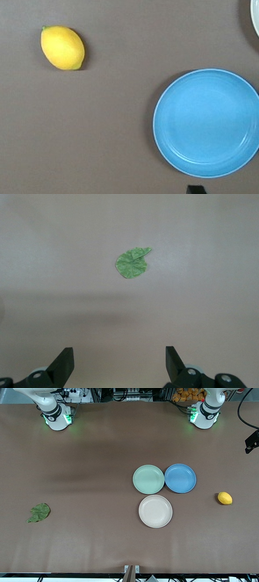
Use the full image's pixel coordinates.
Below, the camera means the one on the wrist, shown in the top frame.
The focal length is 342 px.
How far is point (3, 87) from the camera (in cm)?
63.3
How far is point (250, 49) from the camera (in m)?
0.607
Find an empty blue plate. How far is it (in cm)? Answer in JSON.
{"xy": [210, 123], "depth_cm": 61.9}
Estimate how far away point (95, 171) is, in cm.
64.1
